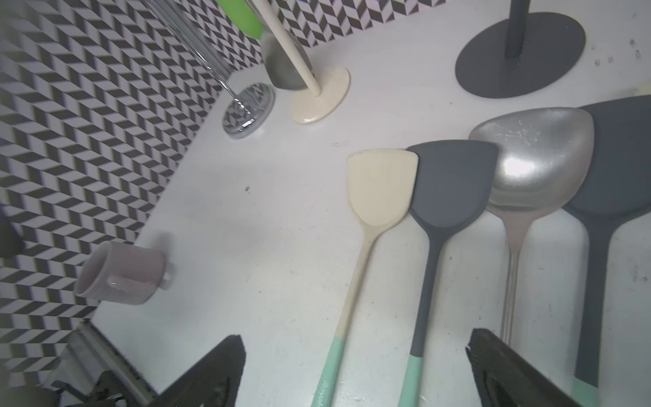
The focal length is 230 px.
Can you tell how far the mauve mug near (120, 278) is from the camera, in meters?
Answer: 0.389 meters
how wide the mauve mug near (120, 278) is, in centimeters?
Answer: 10.3 centimeters
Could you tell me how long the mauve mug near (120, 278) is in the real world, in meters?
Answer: 0.154 meters
